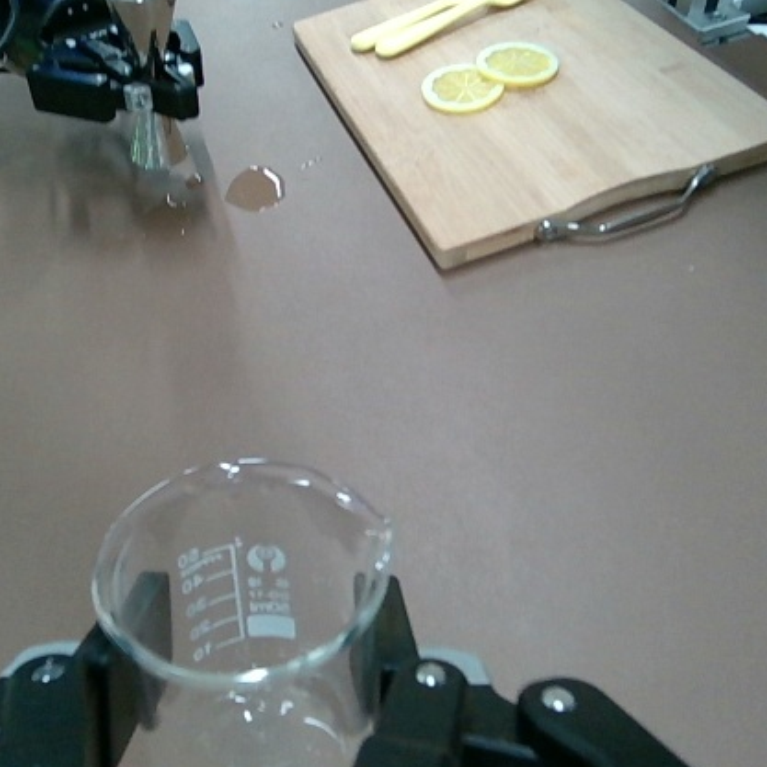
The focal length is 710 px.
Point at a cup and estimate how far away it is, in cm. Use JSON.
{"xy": [269, 558], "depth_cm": 18.4}
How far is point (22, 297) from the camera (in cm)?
47.9
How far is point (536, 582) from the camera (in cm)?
30.1
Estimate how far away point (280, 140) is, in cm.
54.2
